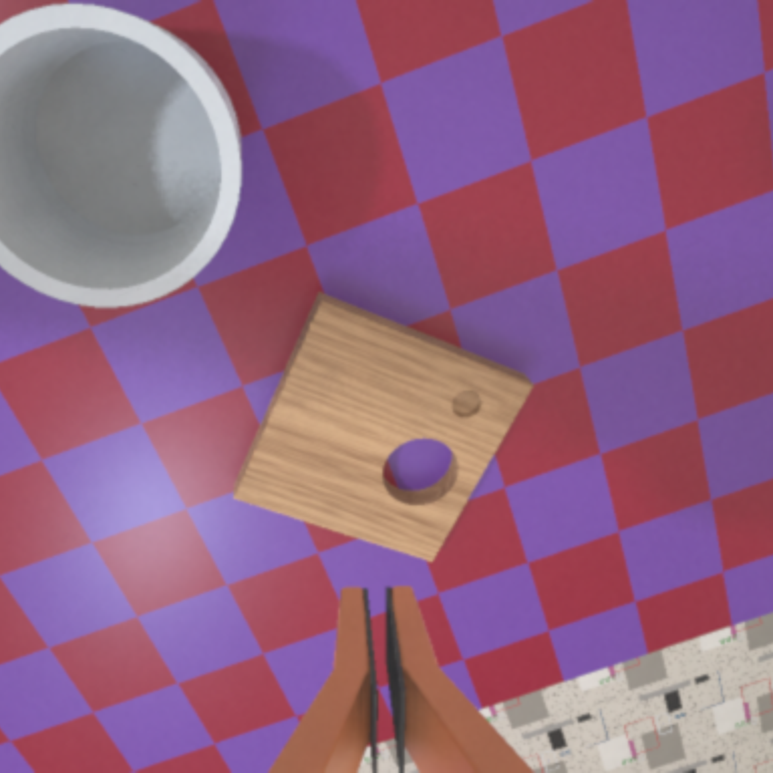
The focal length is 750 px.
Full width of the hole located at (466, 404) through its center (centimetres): 1.2
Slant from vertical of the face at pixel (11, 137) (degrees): 3
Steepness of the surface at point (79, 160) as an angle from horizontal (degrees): 0
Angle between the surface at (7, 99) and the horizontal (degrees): 88
